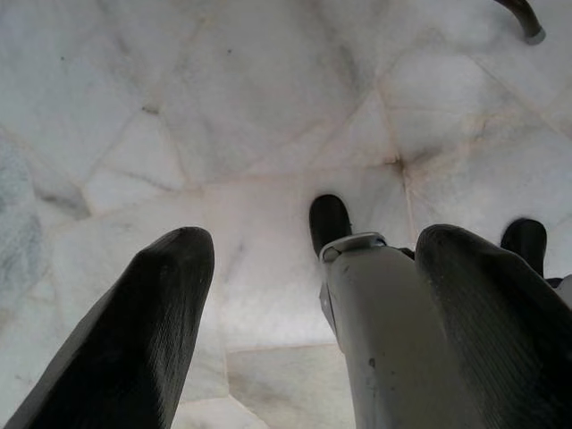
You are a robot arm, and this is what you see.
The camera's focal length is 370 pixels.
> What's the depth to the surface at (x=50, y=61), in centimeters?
I'd estimate 67.0 cm.
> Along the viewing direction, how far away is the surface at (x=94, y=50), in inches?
That's 26.1 in.
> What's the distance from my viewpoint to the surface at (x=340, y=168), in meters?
0.651 m from the camera.
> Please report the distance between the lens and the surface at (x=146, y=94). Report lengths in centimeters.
It's roughly 66.2 cm from the lens.
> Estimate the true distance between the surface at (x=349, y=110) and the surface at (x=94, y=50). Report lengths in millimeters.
Somewhere around 480 mm.
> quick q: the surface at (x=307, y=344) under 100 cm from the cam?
yes
